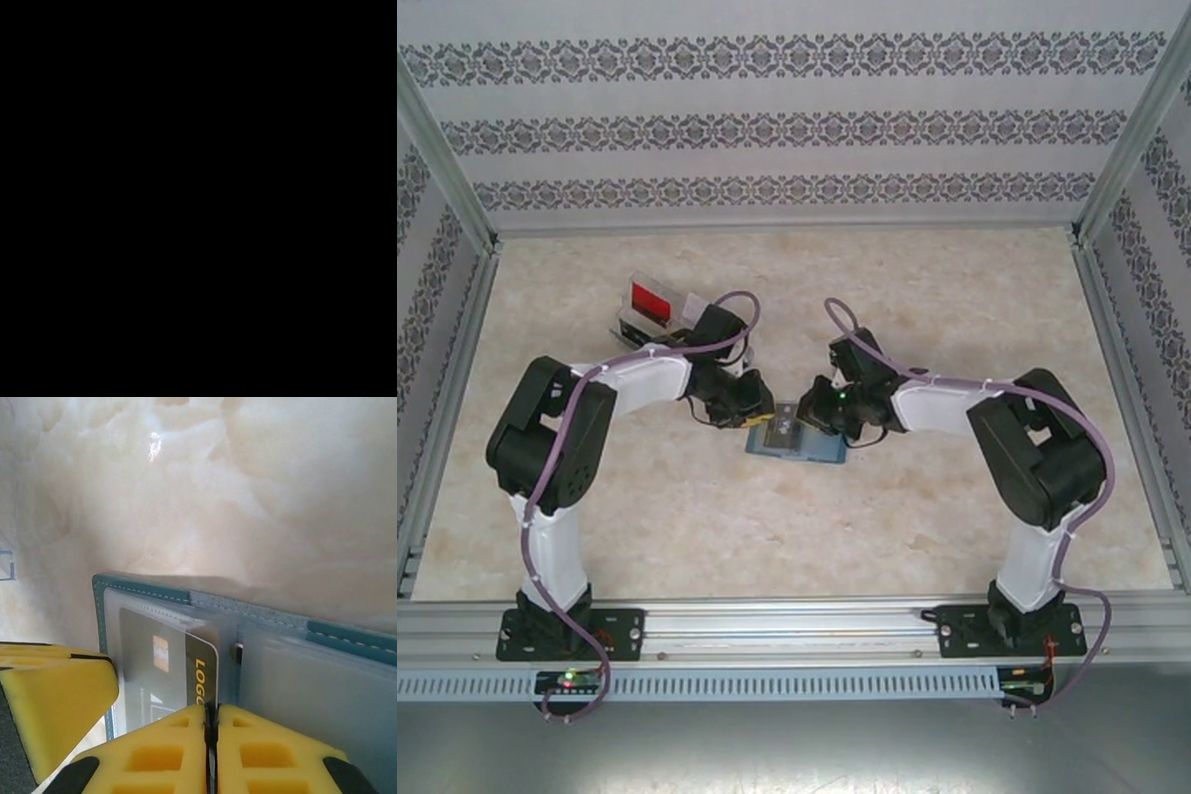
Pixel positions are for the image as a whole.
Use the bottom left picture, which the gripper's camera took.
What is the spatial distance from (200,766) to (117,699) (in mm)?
95

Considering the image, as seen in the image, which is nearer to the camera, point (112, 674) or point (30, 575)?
point (112, 674)

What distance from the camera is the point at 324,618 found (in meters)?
0.081

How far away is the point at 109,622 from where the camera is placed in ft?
0.455

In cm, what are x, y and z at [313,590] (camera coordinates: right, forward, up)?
(2.9, 8.1, 0.1)

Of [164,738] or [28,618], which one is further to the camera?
[28,618]

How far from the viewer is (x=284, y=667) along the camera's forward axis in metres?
0.086

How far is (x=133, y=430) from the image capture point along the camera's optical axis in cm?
10.9

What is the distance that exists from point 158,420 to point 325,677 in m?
0.089

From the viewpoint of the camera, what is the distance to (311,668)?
0.266ft

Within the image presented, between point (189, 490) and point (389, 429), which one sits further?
point (189, 490)

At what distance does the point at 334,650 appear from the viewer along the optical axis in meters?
0.078

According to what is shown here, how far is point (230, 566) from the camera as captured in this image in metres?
0.096

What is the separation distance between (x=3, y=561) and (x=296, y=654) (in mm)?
210

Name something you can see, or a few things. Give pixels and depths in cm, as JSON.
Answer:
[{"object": "card holder", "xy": [376, 645], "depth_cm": 7.2}]

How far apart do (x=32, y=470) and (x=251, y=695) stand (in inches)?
5.88

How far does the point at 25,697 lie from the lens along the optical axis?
9.5cm

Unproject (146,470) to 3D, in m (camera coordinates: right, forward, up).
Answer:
(-0.018, 0.110, 0.042)
